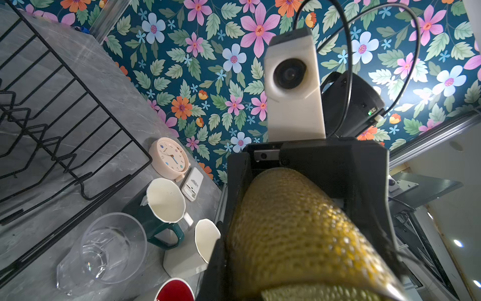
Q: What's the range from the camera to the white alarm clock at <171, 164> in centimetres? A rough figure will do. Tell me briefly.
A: Its depth is about 50 centimeters.
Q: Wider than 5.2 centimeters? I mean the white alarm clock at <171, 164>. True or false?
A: True.
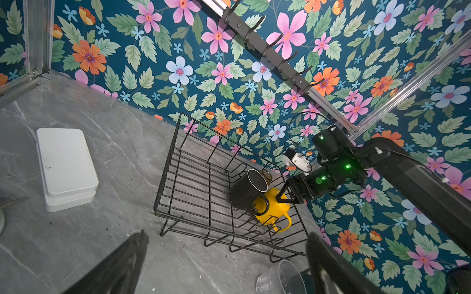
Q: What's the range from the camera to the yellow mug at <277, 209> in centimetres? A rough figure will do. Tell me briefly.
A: Its depth is about 50 centimeters.
